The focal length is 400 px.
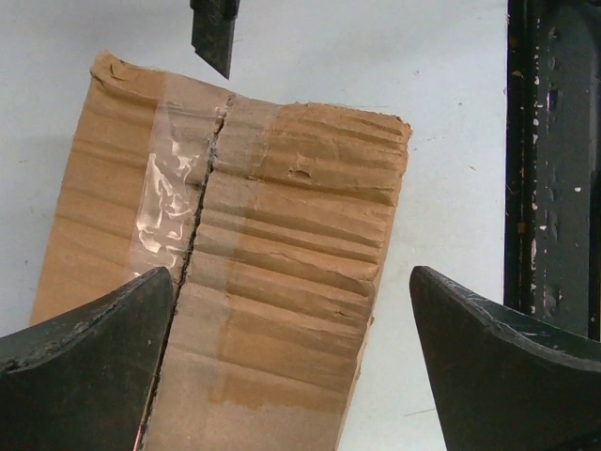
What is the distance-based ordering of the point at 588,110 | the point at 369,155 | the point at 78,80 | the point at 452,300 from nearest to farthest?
the point at 452,300 → the point at 369,155 → the point at 588,110 → the point at 78,80

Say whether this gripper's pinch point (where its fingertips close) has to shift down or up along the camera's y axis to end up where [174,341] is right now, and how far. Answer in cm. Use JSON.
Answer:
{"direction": "down", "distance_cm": 2.4}

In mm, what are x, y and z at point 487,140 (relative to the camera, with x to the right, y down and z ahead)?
(153, -69, 329)

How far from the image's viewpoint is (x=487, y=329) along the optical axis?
0.089 metres

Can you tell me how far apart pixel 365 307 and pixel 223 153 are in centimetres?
7.5

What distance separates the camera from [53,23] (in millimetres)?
422

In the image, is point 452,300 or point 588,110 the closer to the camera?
point 452,300

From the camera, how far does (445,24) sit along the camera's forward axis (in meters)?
0.339

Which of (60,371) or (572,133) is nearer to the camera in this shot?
(60,371)

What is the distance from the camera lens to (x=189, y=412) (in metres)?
0.145

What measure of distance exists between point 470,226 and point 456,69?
0.131m

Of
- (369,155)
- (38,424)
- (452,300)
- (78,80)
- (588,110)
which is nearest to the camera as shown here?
(38,424)

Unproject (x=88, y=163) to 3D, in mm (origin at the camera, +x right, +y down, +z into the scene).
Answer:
(-88, -26, 167)

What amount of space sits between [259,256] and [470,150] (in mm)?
253

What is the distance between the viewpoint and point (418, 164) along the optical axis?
0.339 metres

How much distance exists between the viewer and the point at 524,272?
1.046 feet

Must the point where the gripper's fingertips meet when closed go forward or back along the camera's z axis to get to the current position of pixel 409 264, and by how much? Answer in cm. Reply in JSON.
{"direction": "forward", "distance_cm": 18.8}

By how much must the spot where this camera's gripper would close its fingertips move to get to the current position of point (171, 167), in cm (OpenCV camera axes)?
(-4.5, -4.0, 0.3)

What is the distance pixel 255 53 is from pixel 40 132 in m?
0.245

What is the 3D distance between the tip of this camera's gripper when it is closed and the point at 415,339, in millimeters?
223

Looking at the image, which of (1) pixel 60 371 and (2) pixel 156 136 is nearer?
(1) pixel 60 371

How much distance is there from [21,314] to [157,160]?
1.225 feet

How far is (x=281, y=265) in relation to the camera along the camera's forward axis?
0.470 ft

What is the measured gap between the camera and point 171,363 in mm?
146

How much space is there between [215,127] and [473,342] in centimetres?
11.1

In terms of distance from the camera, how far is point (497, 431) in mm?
85

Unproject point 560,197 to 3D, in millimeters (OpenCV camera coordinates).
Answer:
(202, -22, 314)
